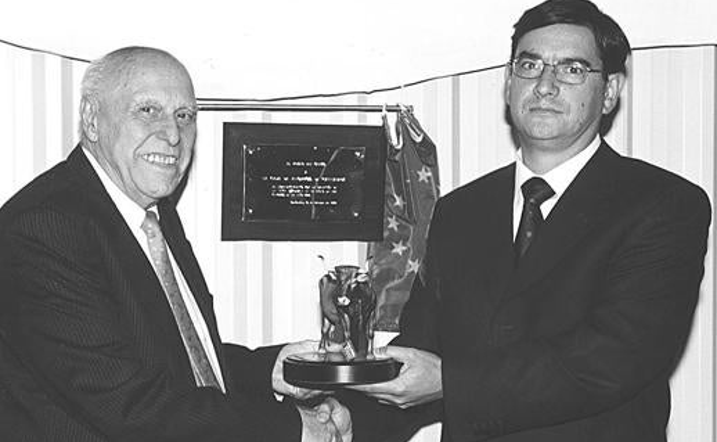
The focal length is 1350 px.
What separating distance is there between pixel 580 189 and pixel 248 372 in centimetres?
102

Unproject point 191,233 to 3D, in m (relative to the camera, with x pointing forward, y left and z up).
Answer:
(3.73, 0.46, -0.03)

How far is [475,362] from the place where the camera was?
9.88 ft

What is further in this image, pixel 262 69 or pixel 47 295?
pixel 262 69

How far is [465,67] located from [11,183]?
1.29 m

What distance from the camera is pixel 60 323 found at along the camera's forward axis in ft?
9.15

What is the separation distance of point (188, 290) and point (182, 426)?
0.41 m

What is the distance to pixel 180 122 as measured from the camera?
9.94 ft

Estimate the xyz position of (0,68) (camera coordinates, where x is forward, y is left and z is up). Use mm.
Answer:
(3577, 949, 404)

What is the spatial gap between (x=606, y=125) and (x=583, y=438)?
3.89ft

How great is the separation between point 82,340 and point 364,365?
2.13 ft

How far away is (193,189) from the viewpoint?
3729 millimetres

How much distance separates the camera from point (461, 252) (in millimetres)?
3175

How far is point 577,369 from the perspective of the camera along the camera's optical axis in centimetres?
294

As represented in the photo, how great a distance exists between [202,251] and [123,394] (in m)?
0.98

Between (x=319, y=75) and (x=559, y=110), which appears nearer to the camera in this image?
(x=559, y=110)

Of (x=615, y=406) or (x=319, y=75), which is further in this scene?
(x=319, y=75)

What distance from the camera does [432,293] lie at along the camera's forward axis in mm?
3379

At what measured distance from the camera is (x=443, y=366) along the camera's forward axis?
3036 mm

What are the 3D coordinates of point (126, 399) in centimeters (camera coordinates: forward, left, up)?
(280, 48, -37)

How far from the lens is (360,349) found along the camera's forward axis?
10.3 feet
